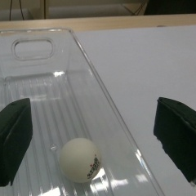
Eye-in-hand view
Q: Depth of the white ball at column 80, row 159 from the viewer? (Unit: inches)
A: 6.3
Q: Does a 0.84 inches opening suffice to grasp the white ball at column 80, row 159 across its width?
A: No.
